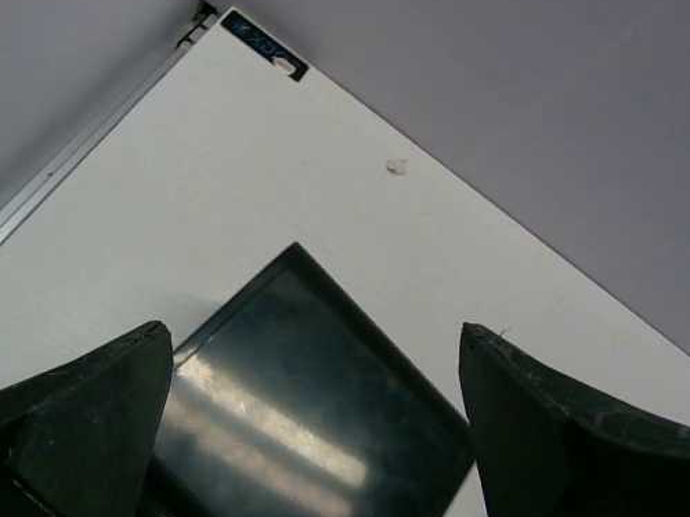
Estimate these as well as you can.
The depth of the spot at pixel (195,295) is 502 mm.
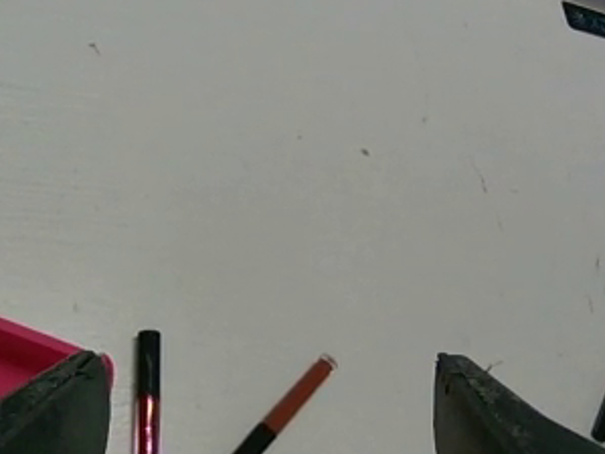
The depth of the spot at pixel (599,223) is 699 mm.
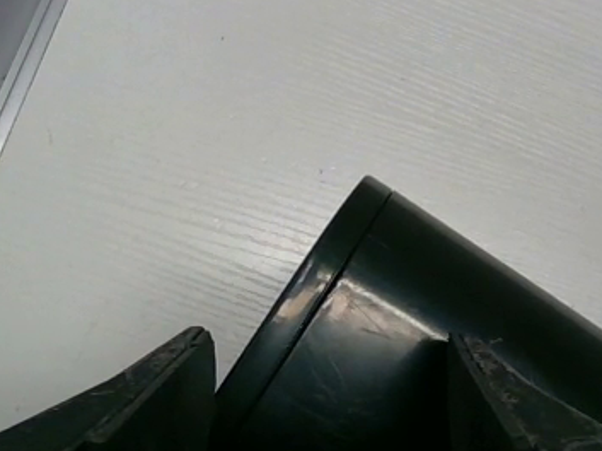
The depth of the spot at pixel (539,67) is 368 mm.
